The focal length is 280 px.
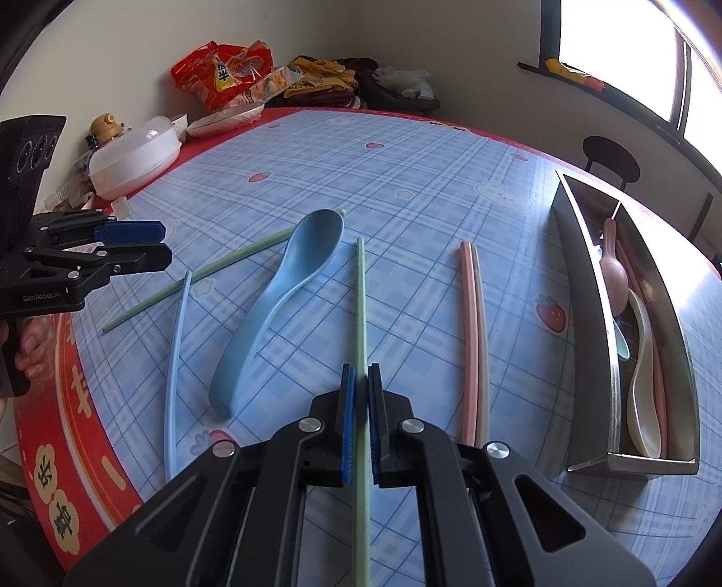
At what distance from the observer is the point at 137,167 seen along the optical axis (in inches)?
12.41

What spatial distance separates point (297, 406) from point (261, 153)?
0.375 m

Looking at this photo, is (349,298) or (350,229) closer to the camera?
(349,298)

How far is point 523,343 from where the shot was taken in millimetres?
140

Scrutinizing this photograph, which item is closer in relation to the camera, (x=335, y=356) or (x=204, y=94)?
(x=335, y=356)

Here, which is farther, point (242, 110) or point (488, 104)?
point (488, 104)

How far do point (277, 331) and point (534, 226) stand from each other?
234mm

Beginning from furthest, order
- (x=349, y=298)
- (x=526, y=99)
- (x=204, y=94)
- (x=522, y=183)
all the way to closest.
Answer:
(x=526, y=99)
(x=204, y=94)
(x=522, y=183)
(x=349, y=298)

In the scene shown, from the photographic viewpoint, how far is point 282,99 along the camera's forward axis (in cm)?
67.2

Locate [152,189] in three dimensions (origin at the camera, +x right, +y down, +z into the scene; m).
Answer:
(-0.335, -0.179, 0.331)

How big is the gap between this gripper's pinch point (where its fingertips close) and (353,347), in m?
0.020

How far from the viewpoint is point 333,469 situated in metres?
0.063

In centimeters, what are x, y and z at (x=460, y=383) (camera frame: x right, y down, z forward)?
(5.1, 4.1, 12.8)

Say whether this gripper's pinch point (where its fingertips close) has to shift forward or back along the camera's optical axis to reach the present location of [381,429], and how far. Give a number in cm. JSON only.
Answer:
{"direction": "back", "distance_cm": 5.1}

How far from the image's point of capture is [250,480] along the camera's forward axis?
6.1cm

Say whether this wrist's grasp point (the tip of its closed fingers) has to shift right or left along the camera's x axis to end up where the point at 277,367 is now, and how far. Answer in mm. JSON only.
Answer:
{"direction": "left", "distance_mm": 44}

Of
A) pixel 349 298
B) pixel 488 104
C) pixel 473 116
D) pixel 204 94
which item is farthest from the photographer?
pixel 473 116

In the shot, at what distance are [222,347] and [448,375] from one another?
0.126 m

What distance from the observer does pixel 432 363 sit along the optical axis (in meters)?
0.137

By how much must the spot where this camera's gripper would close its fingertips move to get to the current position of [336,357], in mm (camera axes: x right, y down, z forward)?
(-13, -7, 12)

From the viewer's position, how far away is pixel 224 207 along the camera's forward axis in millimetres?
252

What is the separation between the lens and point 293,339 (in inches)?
5.89

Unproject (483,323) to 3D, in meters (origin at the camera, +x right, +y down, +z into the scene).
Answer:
(0.070, 0.013, 0.145)

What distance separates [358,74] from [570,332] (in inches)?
43.05

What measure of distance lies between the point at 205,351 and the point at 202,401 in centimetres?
3.2

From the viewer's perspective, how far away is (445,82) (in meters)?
0.866

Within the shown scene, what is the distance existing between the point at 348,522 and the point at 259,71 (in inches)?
34.90
